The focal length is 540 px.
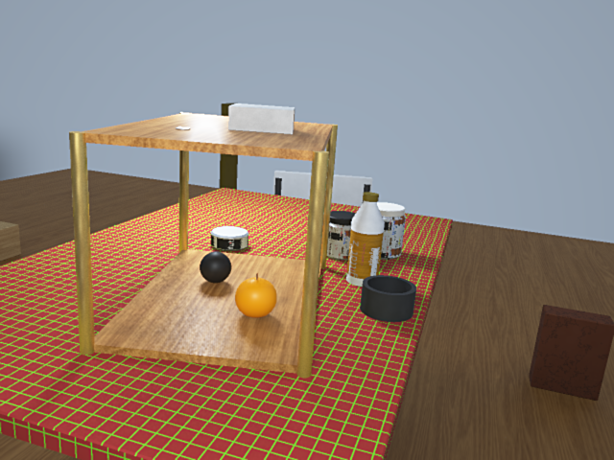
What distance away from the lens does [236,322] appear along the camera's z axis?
0.816 meters

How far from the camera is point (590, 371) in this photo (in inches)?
88.93

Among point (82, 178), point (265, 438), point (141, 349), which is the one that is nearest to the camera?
point (265, 438)

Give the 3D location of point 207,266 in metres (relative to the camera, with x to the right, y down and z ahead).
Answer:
(-0.173, 0.064, 0.934)

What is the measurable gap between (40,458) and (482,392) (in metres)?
1.700

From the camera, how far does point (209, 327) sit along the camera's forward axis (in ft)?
2.608

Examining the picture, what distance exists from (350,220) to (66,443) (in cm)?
72.2

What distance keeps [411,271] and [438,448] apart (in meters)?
1.070

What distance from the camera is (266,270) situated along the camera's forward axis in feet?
3.425

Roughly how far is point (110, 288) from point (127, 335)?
0.210m

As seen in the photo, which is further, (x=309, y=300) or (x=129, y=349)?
(x=129, y=349)

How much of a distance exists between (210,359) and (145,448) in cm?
17.6

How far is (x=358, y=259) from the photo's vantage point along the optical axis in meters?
1.020

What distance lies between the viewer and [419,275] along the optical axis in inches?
43.86

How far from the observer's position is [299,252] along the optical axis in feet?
3.959

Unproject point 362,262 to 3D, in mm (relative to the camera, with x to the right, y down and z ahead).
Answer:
(105, 61, 1019)

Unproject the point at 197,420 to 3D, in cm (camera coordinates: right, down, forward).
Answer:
(-12.3, 21.3, 59.9)

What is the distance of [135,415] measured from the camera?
0.600m

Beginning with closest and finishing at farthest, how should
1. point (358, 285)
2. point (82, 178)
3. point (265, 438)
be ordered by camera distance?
point (265, 438), point (82, 178), point (358, 285)

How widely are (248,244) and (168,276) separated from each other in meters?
0.287

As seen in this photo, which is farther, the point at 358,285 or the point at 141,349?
the point at 358,285

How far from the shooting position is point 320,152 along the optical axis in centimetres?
62.1
